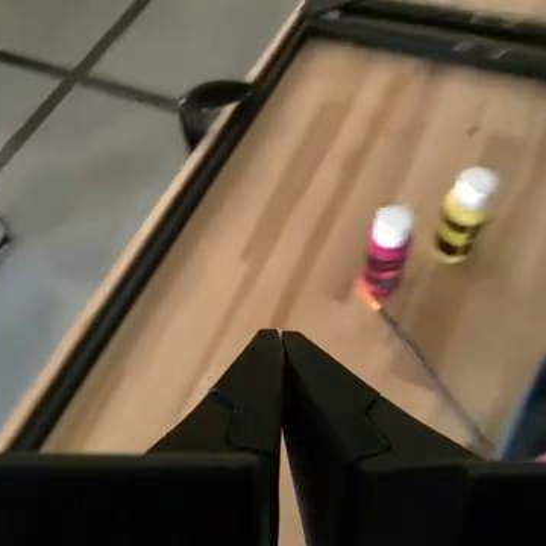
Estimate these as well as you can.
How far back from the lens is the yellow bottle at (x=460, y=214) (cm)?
~38.7cm
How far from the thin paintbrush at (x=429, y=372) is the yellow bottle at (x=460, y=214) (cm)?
~13.0cm
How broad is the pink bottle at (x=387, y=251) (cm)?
~3.0cm
